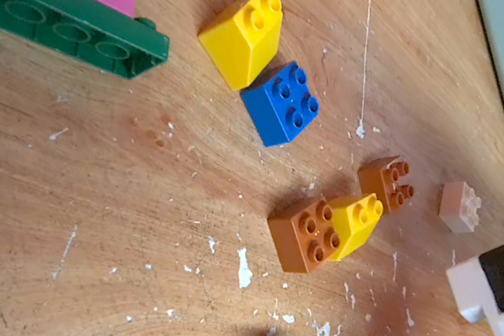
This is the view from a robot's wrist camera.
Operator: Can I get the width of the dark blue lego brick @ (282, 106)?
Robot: 3.6 cm
